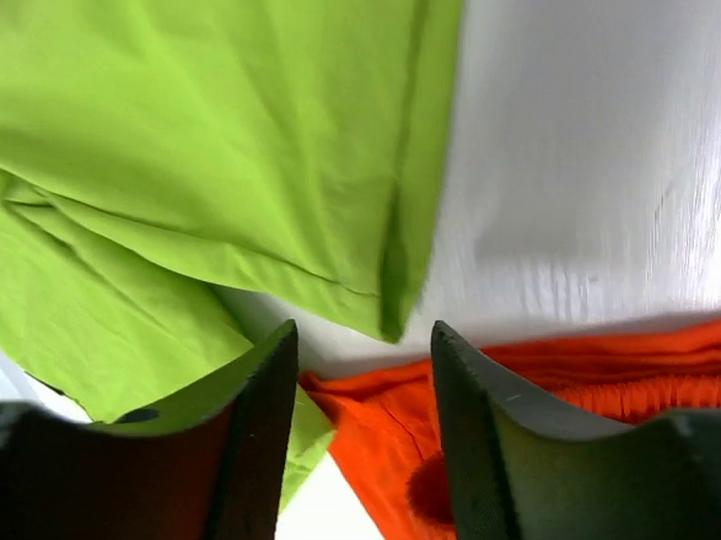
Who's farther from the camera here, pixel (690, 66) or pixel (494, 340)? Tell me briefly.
Pixel (494, 340) is deeper.
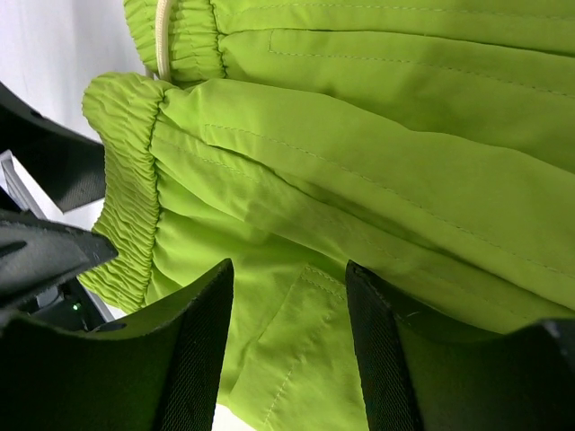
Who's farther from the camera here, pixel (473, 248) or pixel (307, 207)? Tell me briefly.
Pixel (307, 207) is deeper.
